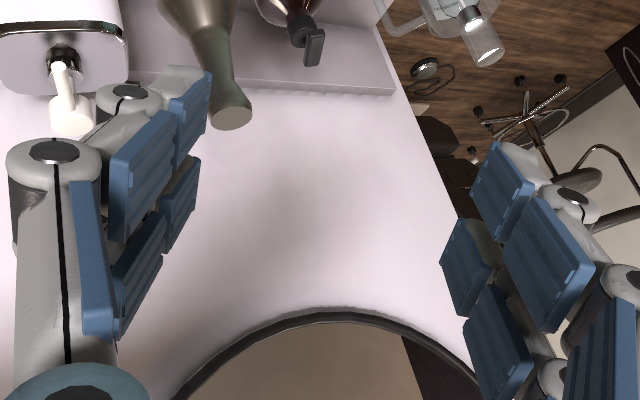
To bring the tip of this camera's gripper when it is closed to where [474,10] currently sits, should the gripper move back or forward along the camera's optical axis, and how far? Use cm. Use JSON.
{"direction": "forward", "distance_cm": 41.0}

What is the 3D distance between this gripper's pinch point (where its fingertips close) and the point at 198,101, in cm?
4.7

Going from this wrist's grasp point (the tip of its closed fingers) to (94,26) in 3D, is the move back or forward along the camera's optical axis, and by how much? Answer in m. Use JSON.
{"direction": "forward", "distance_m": 0.258}

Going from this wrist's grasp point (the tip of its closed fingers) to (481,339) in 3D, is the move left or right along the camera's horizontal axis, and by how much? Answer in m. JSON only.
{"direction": "right", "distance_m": 0.038}

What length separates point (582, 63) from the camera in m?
3.070

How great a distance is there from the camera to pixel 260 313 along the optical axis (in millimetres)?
510

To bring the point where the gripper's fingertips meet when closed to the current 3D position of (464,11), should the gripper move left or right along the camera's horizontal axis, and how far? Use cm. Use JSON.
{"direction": "right", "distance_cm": 15.6}

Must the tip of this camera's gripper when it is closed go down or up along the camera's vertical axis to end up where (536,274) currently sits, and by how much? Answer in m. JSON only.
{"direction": "down", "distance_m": 0.017}

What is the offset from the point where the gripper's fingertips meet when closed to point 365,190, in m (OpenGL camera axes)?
(0.054, 0.012, -0.506)

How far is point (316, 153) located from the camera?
64.4 cm

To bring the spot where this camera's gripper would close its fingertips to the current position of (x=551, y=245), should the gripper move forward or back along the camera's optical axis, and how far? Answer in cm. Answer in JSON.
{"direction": "back", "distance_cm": 3.9}

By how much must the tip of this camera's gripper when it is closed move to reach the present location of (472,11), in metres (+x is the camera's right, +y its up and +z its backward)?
(0.164, 0.207, -0.409)

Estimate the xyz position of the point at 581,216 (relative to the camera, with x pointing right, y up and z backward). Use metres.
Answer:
(0.062, -0.004, -0.121)

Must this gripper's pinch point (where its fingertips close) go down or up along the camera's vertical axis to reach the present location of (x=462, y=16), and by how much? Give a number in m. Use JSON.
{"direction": "up", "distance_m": 0.204}

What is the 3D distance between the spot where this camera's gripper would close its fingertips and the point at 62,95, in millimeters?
312

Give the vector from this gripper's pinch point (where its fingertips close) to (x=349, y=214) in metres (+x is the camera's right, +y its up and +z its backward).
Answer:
(0.032, -0.019, -0.475)

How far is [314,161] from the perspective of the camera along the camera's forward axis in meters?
0.636

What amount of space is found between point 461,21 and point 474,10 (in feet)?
0.057
